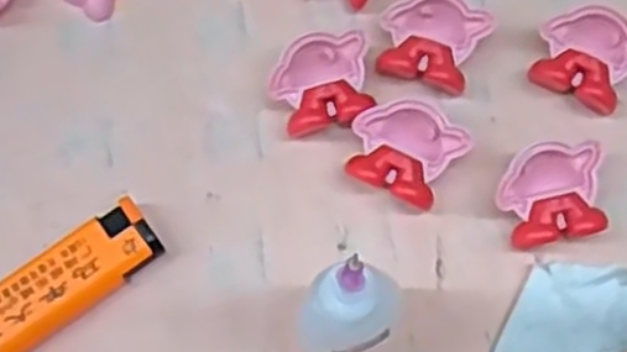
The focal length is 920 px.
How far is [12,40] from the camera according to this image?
0.341 meters

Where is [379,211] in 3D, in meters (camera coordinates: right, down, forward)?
(0.022, 0.012, 0.313)

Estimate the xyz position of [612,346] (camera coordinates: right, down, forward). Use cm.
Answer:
(9.6, 5.5, 29.2)

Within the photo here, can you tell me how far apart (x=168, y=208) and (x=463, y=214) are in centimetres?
10.1

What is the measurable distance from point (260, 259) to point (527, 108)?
10.8 cm

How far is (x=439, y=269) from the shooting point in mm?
306

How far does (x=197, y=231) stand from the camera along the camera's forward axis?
0.313 meters

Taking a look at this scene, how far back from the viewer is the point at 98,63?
1.106 feet

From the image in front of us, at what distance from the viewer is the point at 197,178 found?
0.320 m

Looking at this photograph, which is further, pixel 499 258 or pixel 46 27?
pixel 46 27

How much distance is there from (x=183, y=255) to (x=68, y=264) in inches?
1.48

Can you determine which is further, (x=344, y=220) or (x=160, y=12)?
(x=160, y=12)

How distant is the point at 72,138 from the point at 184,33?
0.186 ft

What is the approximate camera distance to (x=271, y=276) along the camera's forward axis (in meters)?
0.308

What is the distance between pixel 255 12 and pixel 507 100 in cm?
9.8

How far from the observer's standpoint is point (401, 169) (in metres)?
0.303

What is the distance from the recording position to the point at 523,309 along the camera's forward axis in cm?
29.7

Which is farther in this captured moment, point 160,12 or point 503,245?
point 160,12

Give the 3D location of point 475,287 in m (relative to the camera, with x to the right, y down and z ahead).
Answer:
(0.054, 0.037, 0.303)

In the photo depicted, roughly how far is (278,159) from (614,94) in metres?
0.118

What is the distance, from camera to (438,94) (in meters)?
0.326
